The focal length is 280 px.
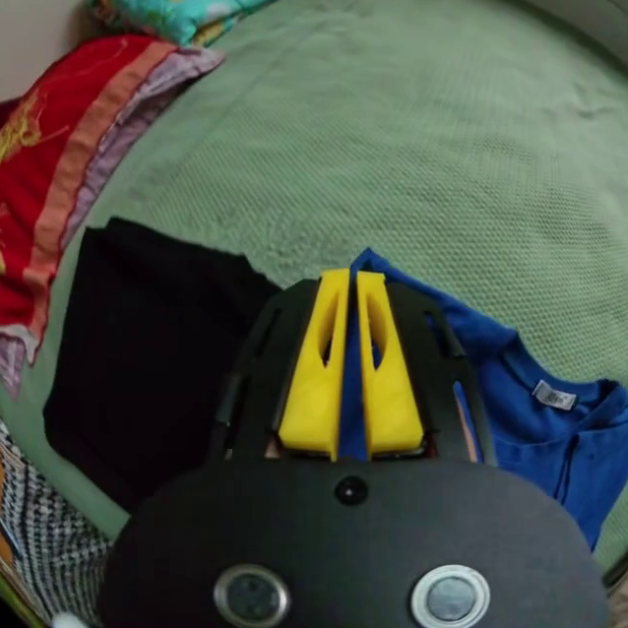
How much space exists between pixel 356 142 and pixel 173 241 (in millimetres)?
256

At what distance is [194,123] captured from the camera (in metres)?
0.348

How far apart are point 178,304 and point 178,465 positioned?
0.574ft

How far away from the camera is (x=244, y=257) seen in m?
0.271

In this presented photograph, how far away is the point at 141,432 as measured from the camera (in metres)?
0.270

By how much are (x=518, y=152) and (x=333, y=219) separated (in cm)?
29.9

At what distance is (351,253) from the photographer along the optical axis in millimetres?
283

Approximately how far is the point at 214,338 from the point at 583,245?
481mm

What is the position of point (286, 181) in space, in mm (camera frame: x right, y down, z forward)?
(-37, -158, 309)

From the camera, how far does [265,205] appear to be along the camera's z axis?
0.308 m

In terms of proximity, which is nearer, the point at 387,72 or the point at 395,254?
the point at 395,254

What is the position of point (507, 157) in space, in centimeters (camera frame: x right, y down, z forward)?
(26.5, -21.5, 27.8)

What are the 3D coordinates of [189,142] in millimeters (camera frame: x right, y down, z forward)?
(-196, -245, 342)

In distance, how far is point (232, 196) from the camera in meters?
0.316

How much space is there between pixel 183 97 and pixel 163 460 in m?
0.540

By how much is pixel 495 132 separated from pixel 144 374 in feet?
1.829

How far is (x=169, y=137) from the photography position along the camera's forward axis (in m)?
0.350

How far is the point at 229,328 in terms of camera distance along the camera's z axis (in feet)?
0.864

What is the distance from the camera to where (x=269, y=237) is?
29.9 centimetres

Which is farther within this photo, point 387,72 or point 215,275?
point 387,72
